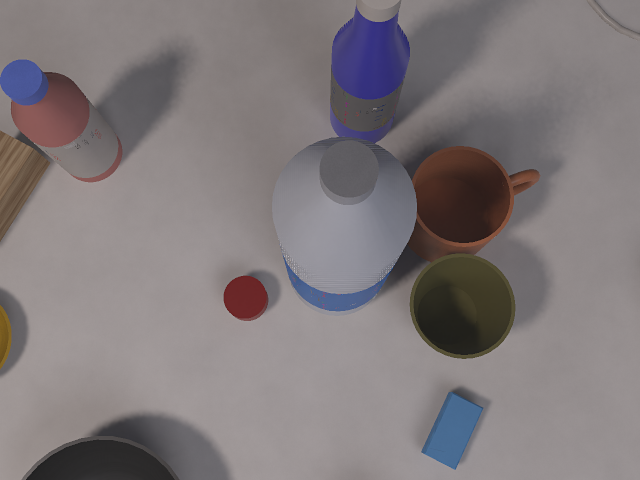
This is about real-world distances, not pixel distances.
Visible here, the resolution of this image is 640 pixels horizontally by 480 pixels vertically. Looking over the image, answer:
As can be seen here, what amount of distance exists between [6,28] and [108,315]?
299 millimetres

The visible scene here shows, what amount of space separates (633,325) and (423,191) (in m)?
0.221

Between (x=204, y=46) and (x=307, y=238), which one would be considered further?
(x=204, y=46)

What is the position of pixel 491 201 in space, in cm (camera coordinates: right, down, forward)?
(15.2, -3.4, 67.4)

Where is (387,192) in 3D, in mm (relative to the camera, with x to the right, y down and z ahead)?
(37, -26, 422)

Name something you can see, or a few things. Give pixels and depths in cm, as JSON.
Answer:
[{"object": "block", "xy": [452, 430], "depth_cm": 64.2}]

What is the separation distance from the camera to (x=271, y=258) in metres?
0.691

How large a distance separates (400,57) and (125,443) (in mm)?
371

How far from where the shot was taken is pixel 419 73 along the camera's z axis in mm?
726

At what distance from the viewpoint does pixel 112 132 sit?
2.242 ft

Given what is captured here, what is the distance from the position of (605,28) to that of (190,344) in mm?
494

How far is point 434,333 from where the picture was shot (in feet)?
2.210

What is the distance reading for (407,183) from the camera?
0.455m

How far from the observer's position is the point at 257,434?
66.1cm

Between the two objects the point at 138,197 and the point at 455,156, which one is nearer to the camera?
the point at 455,156

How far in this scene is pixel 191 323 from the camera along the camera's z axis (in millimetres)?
680

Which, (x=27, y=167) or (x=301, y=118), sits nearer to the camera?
(x=27, y=167)

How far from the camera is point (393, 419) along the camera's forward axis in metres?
0.663
